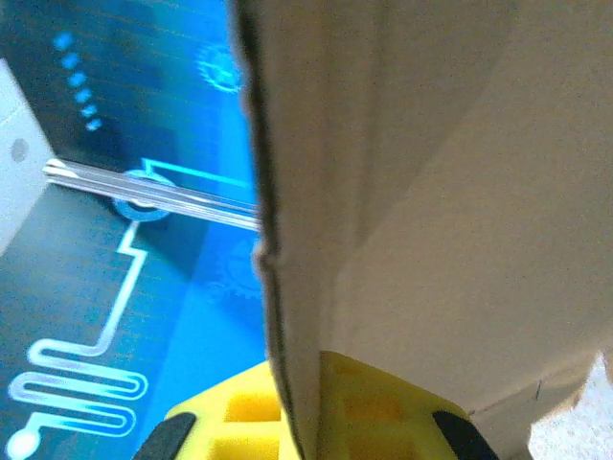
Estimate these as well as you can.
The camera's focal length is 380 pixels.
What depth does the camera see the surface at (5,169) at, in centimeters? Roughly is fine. 66 centimeters
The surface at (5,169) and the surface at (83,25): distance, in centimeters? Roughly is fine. 32 centimeters
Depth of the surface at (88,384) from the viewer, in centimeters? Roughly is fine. 61 centimeters
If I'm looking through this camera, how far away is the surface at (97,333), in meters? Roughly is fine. 0.65 meters
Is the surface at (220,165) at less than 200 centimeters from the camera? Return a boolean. true
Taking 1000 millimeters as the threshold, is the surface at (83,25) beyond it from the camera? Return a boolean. false
